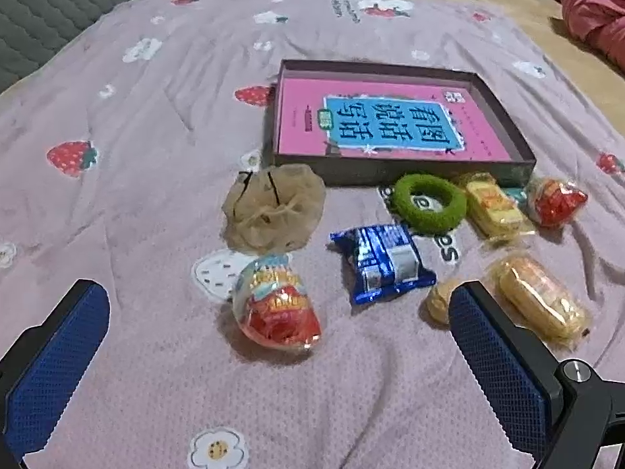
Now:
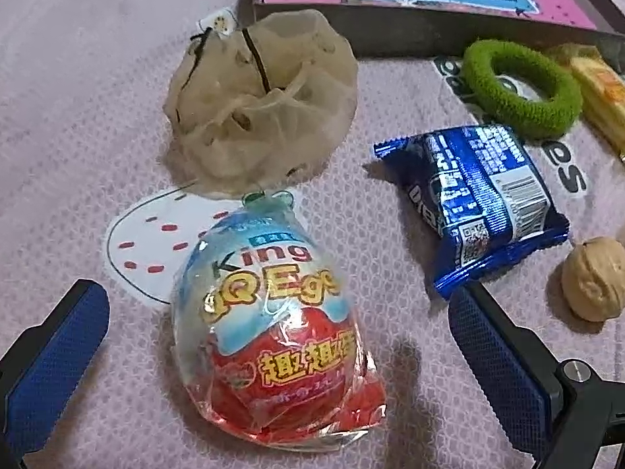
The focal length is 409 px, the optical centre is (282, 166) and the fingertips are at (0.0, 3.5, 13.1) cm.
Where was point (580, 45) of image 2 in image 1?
[478, 173]
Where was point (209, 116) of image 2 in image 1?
[249, 215]
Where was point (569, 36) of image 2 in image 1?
[476, 167]
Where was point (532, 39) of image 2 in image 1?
[449, 171]
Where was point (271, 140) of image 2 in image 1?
[279, 229]
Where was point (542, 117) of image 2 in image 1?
[432, 220]
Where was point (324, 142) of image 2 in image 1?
[305, 232]
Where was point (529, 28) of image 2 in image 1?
[448, 164]
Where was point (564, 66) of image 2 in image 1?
[462, 188]
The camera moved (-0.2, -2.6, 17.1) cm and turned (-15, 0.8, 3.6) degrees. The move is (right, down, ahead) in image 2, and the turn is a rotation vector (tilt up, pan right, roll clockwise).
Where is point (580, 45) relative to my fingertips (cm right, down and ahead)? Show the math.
Match in image 1: (478, 173)
Lens distortion: too large to triangulate
Estimated depth ≈ 20.8 cm
Right of the camera ≈ 19.7 cm
Down from the camera ≈ -7.9 cm
Offset = (right, down, depth) - fingertips = (19.7, -7.9, 20.8) - (0.0, 3.5, 13.1) = (19.7, -11.4, 7.7) cm
Between the fingers? no
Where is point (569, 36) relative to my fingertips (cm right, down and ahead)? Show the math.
Match in image 1: (476, 167)
Lens distortion: too large to triangulate
Estimated depth ≈ 21.6 cm
Right of the camera ≈ 19.5 cm
Down from the camera ≈ -8.8 cm
Offset = (right, down, depth) - fingertips = (19.5, -8.8, 21.6) - (0.0, 3.5, 13.1) = (19.5, -12.3, 8.5) cm
Between the fingers? no
